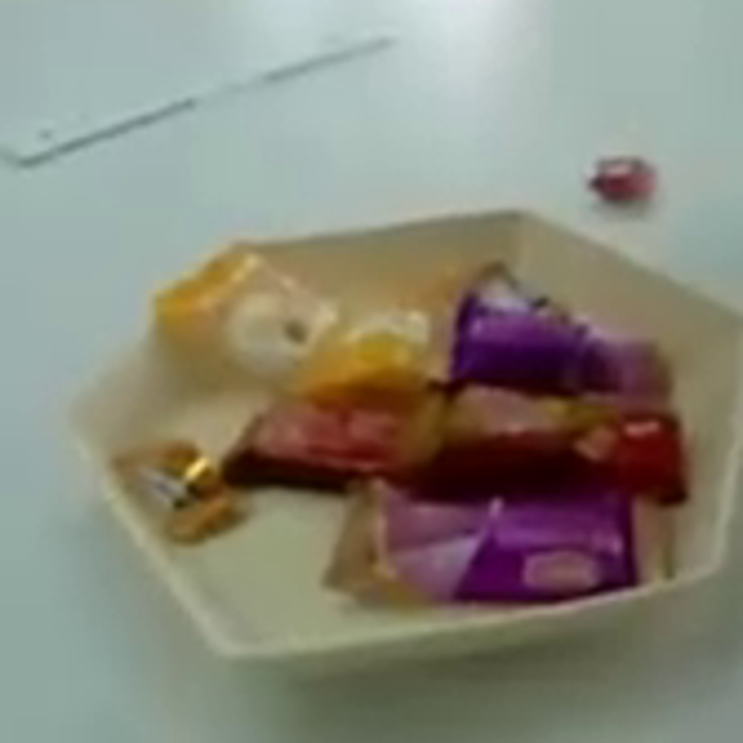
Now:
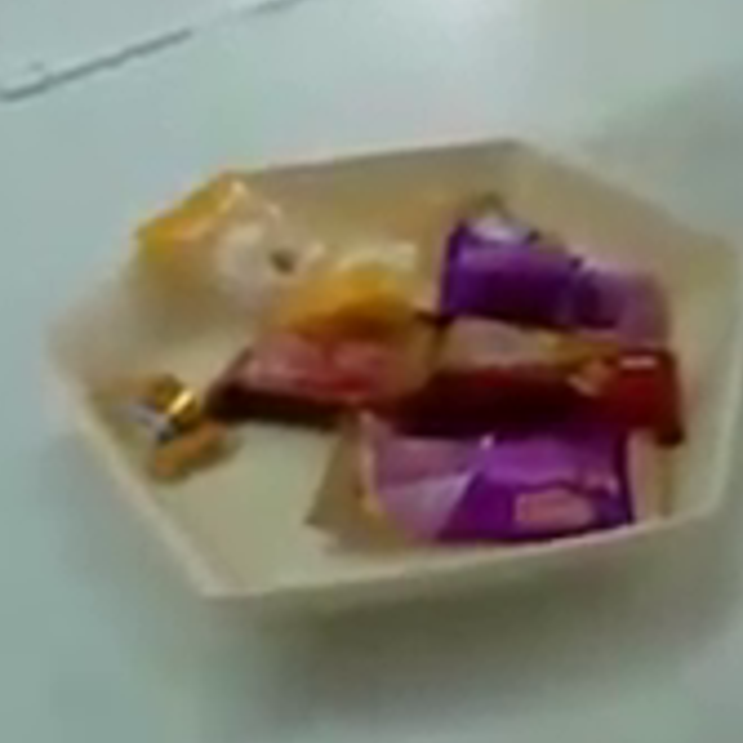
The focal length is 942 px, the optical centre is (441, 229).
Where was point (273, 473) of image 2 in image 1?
[288, 538]
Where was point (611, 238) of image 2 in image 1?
[615, 305]
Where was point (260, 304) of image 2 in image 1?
[274, 373]
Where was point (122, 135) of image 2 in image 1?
[135, 202]
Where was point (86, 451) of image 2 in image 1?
[105, 516]
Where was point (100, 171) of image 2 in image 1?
[114, 238]
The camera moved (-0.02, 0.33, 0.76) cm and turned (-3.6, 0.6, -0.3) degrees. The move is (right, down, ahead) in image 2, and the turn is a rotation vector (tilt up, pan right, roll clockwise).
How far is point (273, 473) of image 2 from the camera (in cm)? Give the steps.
Same point in image 1: (288, 538)
Lens distortion: too large to triangulate
Estimated depth: about 25.5 cm
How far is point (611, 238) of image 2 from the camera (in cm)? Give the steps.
Same point in image 1: (615, 305)
Lens distortion: small
Without the rotation = (615, 305) rotated by (3.6, -0.6, 0.3) degrees = (604, 246)
Parallax in y = 246 - 238 = 8 px, too small to triangulate
Estimated depth: about 32.7 cm
